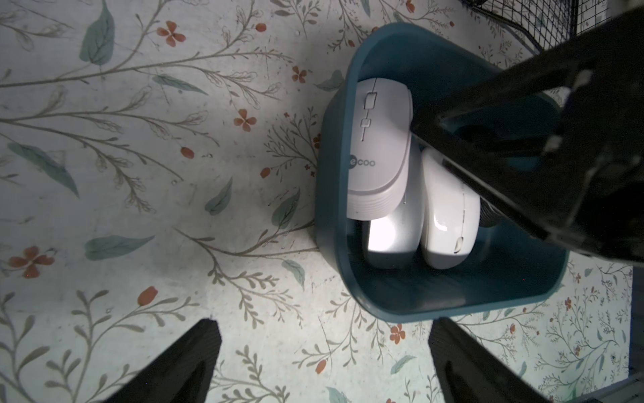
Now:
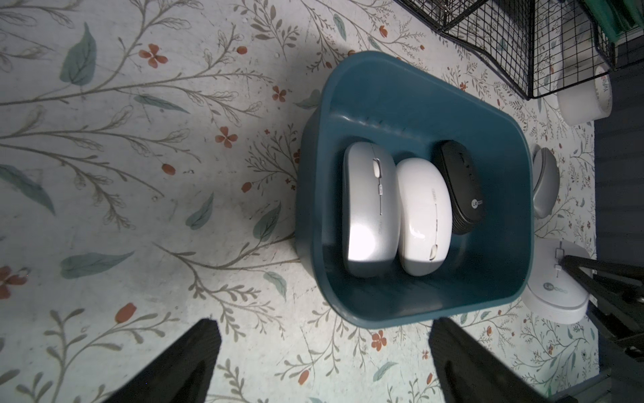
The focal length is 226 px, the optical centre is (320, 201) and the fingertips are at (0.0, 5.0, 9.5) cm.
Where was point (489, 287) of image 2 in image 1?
[515, 284]
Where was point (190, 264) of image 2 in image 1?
[209, 249]
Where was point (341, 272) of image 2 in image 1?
[361, 262]
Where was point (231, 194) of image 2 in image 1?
[250, 179]
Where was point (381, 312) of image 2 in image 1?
[401, 305]
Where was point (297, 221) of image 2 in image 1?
[316, 209]
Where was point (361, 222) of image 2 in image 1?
[382, 212]
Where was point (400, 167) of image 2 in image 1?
[426, 154]
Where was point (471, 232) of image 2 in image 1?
[498, 226]
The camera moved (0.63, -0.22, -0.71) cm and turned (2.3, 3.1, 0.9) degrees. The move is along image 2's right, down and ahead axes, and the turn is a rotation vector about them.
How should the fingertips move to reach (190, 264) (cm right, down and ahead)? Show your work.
In image 1: (209, 249)
Lens distortion: small
Without the rotation = (209, 249) rotated by (-2.3, -3.1, -0.9) degrees = (193, 262)
Disparity in x = 193 - 190 = 3 px, too small to triangulate
Estimated depth ~ 15.1 cm
Right of the camera ~ -8.7 cm
Down from the camera ~ 3.9 cm
From the fingertips = (right, down, depth) - fingertips = (-8.7, 3.9, 15.1) - (0.0, 5.0, 9.5) = (-8.7, -1.1, 5.6) cm
Would closing now pinch that exact spot? no
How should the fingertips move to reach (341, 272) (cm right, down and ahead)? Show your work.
In image 1: (361, 262)
Lens distortion: small
Without the rotation = (361, 262) rotated by (-2.3, -3.1, -0.9) degrees = (350, 271)
Disparity in x = 350 - 341 = 9 px, too small to triangulate
Estimated depth ~ 19.4 cm
Right of the camera ~ 1.8 cm
Down from the camera ~ 5.7 cm
From the fingertips = (right, down, depth) - fingertips = (1.8, 5.7, 19.4) - (0.0, 5.0, 9.5) = (1.8, 0.7, 9.9) cm
Would closing now pinch that exact spot? no
